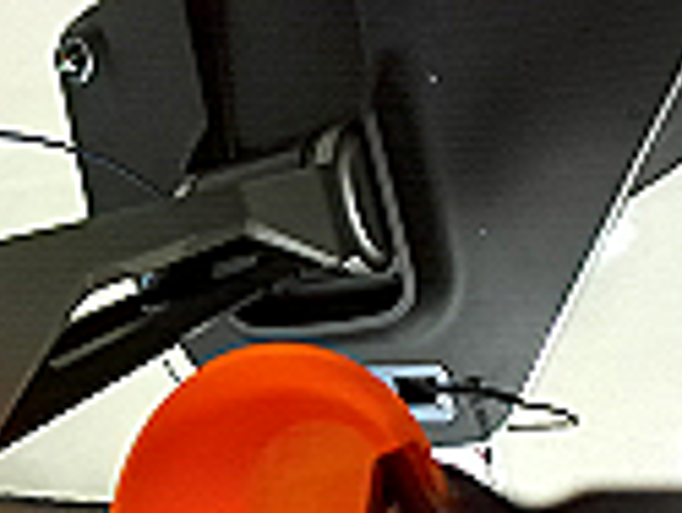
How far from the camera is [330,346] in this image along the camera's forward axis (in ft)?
1.51

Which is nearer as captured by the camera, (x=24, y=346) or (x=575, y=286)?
(x=24, y=346)

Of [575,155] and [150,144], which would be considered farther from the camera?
[150,144]

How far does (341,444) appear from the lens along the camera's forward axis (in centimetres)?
19.5

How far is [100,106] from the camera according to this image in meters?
0.60

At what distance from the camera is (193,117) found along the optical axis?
53.6cm

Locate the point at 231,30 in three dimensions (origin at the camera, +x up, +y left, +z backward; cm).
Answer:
(25.0, 12.0, -54.1)

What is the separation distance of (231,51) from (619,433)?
0.70 m

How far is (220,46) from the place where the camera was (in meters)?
0.54

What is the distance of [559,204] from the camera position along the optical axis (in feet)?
1.20

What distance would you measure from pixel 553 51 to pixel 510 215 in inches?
4.80

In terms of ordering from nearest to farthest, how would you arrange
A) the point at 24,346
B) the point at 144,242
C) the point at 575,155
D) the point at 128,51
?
the point at 24,346 < the point at 144,242 < the point at 575,155 < the point at 128,51

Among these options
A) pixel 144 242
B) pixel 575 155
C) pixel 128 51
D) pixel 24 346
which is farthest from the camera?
pixel 128 51

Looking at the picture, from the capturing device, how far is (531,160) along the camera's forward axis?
37.1 cm

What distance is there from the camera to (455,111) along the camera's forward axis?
39.0 centimetres

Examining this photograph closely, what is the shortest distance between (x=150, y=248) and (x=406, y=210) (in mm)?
226

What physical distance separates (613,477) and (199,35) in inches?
31.22

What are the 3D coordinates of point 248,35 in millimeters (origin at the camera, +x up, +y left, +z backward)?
(239, 100, -531)

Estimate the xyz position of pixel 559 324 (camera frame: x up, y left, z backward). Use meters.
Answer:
(-0.052, -0.166, -0.376)

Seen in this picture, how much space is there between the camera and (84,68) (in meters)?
0.59

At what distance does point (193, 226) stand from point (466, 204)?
22.5cm

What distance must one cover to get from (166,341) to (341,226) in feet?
0.52

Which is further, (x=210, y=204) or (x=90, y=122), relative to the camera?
(x=90, y=122)
